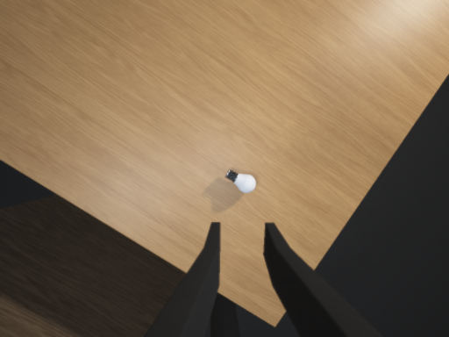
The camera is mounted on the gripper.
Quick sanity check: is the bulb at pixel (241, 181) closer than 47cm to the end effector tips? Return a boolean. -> true
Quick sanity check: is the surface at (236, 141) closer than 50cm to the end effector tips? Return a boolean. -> true
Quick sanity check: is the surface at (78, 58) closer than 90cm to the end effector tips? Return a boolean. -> true
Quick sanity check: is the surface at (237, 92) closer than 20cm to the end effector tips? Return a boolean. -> false
